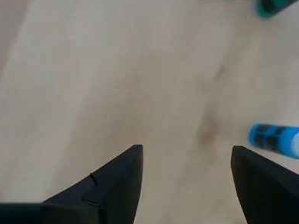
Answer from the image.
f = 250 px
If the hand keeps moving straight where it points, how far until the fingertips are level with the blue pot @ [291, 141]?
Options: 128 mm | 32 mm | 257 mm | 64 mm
128 mm
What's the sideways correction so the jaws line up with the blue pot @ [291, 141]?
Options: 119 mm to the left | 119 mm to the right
119 mm to the right
